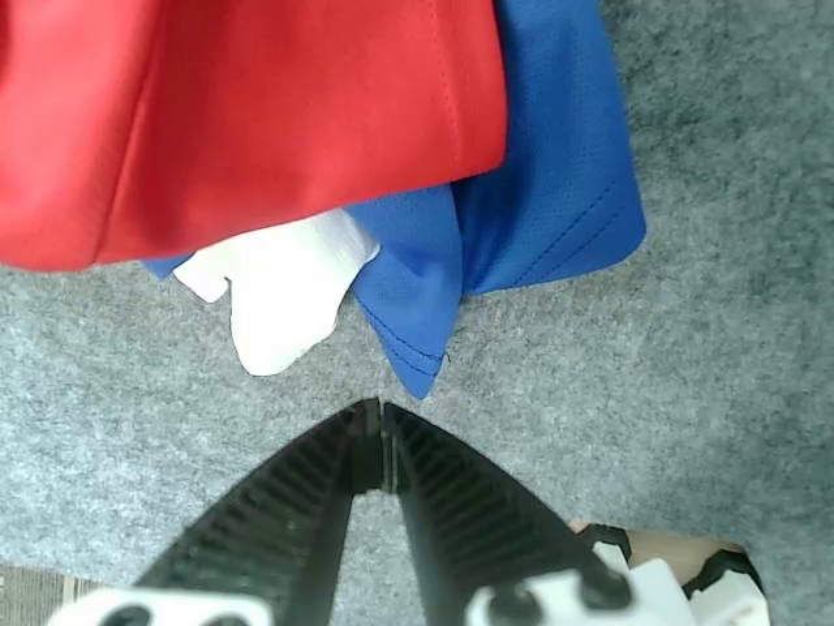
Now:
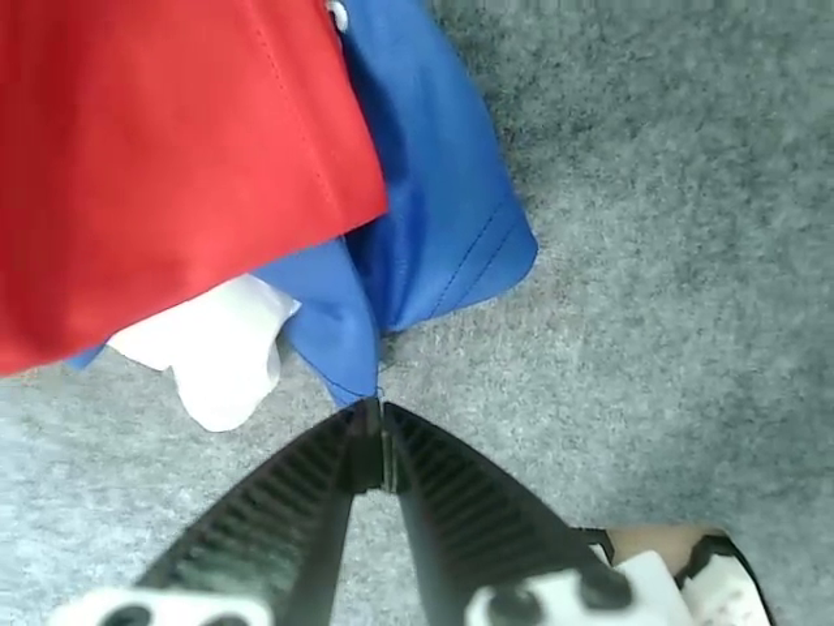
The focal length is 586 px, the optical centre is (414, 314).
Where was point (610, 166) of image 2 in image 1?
[707, 164]
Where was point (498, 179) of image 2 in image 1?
[621, 150]
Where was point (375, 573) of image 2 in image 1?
[386, 545]
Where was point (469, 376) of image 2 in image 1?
[523, 357]
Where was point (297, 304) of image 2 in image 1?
[377, 250]
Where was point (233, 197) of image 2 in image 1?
[365, 118]
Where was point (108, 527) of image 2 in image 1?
[114, 461]
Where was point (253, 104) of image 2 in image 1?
[402, 23]
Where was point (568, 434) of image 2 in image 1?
[612, 430]
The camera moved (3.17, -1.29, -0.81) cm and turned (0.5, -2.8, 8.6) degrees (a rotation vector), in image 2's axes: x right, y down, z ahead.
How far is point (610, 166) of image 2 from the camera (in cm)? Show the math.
Same point in image 1: (707, 164)
Lens distortion: small
With the camera's turn undone = (707, 164) rotated by (-0.5, 2.8, -8.6) degrees = (717, 121)
Parallax in x = 717 - 610 = 107 px
Pixels from centre = 717 - 414 = 303 px
Depth = (focal length * move right - pixels from centre * move ahead) / parallax = (586 * 3.17 - 303 * (-0.81)) / 107 = (1857.62 - (-245.43)) / 107 = 2103.05 / 107 = 19.7 cm
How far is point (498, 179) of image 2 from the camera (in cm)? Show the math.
Same point in image 1: (621, 150)
Lens distortion: small
With the camera's turn undone = (621, 150) rotated by (-0.5, 2.8, -8.6) degrees = (626, 121)
Parallax in x = 626 - 498 = 128 px
Pixels from centre = 626 - 414 = 212 px
Depth = (focal length * move right - pixels from centre * move ahead) / parallax = (586 * 3.17 - 212 * (-0.81)) / 128 = (1857.62 - (-171.72)) / 128 = 2029.34 / 128 = 15.9 cm
